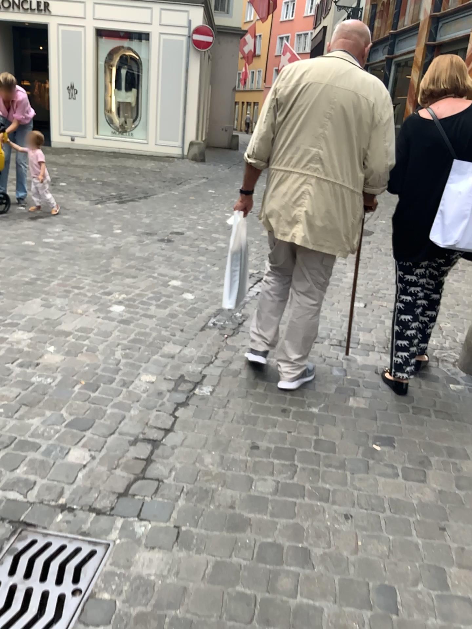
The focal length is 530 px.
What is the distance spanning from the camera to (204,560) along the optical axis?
1582 mm

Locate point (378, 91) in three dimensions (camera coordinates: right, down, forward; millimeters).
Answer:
(589, -890, 2156)

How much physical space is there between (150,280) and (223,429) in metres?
2.00

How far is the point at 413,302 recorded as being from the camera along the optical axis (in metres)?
2.57

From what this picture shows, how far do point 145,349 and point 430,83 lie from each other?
1932 mm

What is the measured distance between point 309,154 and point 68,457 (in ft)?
5.02

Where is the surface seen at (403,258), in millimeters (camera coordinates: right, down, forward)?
(782, -231, 2443)

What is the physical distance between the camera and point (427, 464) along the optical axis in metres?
2.06

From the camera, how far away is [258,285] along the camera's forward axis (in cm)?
271

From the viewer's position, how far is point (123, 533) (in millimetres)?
1675

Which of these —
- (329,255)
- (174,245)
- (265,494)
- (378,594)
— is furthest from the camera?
(174,245)

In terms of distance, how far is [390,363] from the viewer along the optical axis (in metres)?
2.57

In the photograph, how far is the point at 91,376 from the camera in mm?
2574

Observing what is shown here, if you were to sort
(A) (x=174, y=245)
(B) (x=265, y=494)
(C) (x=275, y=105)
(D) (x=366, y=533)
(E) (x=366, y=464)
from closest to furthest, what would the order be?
(D) (x=366, y=533), (B) (x=265, y=494), (E) (x=366, y=464), (C) (x=275, y=105), (A) (x=174, y=245)

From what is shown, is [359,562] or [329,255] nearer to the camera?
[359,562]

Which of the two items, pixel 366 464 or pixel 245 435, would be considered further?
pixel 245 435

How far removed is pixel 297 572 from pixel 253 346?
143 centimetres

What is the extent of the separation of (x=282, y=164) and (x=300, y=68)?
387mm

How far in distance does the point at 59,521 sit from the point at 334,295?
2.36m

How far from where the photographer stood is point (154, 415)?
2322 millimetres

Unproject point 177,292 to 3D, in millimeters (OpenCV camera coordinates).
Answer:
(-424, -111, 3838)

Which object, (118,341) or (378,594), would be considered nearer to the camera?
(378,594)

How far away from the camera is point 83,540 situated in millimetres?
1645
